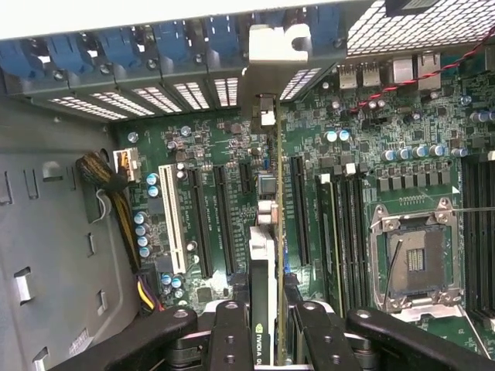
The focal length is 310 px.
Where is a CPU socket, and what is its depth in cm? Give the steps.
Pixel: (425, 274)
Endpoints: (412, 214), (418, 315)
Apparent size = √((418 − 412)² + (315 − 214)²) = 101 px
Real size ≈ 8.7 cm
Depth = focal length × real size ÷ apparent size = 310 × 8.7 ÷ 101 = 26.7 cm
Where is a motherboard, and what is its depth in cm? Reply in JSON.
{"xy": [387, 179], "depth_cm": 24.7}
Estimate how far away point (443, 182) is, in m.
0.248
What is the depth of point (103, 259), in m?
0.206
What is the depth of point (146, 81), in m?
0.137
